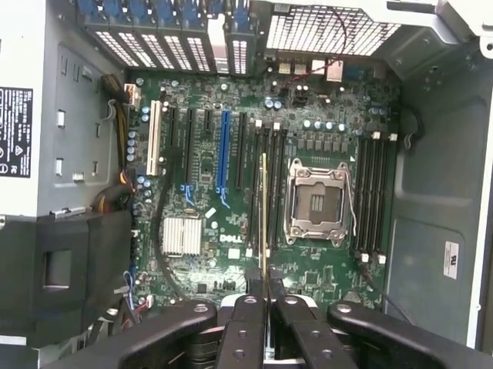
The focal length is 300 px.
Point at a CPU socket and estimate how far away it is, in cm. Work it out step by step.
Position in the image: (317, 199)
Edges: (315, 238), (319, 169)
Size in the image = sqrt((319 - 315)^2 + (238 - 169)^2) = 69 px
True size ≈ 8.4 cm
Distance = focal length * true size / size in the image = 300 * 8.4 / 69 = 36.5 cm
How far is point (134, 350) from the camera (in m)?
0.078
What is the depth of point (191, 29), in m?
0.252
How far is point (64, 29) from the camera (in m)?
0.237
